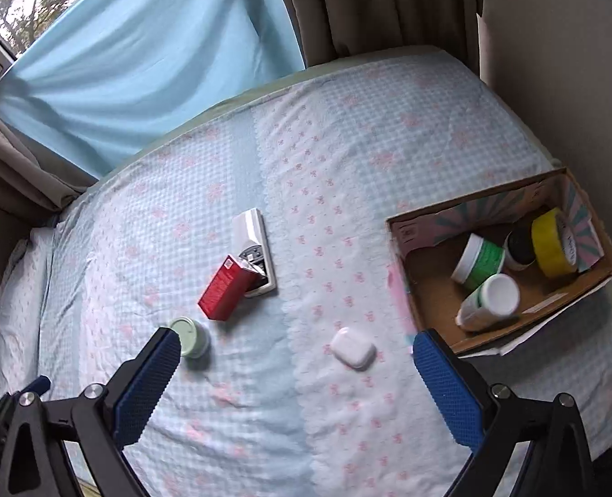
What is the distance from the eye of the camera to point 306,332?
0.40 m

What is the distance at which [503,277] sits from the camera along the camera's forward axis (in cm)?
24.6

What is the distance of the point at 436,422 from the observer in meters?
0.28

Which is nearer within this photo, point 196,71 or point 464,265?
point 464,265

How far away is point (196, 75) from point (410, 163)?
0.83m

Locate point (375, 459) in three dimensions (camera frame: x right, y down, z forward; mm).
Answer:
(98, 284, 287)

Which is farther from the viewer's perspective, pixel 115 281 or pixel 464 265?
pixel 115 281

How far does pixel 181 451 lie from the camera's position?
0.35m

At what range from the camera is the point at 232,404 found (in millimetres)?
378

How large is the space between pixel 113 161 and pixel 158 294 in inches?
36.19

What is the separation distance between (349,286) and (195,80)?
924 millimetres

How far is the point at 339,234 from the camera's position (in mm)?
448

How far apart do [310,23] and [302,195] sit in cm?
53.9

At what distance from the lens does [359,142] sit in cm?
50.9

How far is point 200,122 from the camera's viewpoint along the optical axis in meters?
0.73

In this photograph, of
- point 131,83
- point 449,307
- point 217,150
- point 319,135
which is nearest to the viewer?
point 449,307

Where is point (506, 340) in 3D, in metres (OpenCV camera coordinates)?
(0.223, 0.100, 0.235)
